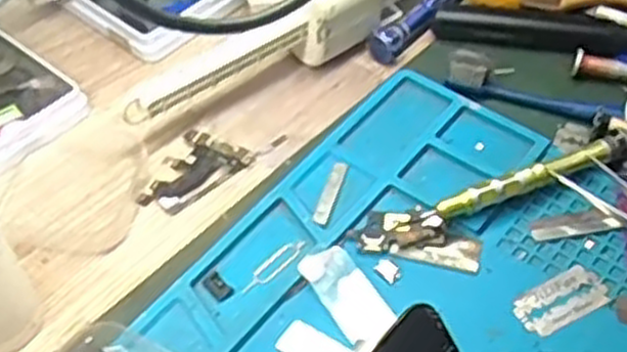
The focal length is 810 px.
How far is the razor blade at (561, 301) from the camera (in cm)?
34.4
